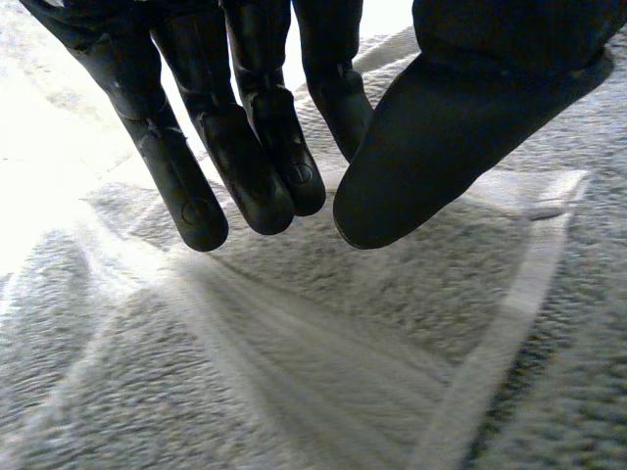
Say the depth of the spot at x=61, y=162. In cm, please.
Depth: 53.1 cm.

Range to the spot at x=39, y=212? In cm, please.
Roughly 52.6 cm.

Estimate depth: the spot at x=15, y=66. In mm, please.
About 482 mm from the camera.

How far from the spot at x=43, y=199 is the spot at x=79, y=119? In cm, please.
Somewhere around 12.1 cm.

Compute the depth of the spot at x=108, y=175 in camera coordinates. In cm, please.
Looks like 56.6 cm.

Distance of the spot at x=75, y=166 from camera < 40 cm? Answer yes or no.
no

